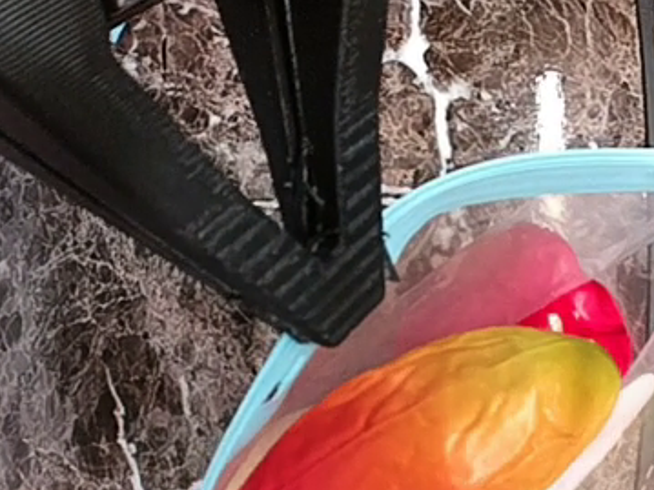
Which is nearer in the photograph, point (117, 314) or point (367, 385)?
point (367, 385)

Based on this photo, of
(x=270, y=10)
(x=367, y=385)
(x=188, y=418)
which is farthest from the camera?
(x=188, y=418)

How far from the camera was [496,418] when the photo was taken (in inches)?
5.01

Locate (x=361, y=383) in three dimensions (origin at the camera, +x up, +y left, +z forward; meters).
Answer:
(-0.033, -0.008, 0.147)

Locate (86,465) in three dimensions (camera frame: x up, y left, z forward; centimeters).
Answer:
(-9.7, 11.2, 25.9)

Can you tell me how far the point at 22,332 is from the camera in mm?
267

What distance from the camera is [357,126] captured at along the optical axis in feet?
0.299

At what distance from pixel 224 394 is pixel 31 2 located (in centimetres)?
22.6

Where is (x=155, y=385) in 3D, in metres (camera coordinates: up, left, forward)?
(-0.059, 0.076, 0.262)

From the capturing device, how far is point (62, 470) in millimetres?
259

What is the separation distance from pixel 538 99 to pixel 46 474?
0.285m

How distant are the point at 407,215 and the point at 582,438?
0.074 metres

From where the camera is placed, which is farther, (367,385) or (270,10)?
(367,385)

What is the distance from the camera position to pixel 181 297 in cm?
26.6

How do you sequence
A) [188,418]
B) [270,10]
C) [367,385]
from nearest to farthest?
[270,10], [367,385], [188,418]

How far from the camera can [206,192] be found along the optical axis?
0.076 meters

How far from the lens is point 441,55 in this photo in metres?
0.274

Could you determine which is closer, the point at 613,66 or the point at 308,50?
the point at 308,50

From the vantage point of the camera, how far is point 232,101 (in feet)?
0.903

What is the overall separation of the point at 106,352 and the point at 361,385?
16.0cm

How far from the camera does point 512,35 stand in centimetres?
27.4

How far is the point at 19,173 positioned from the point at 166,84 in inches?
3.26

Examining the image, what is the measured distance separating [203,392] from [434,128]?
0.152 meters
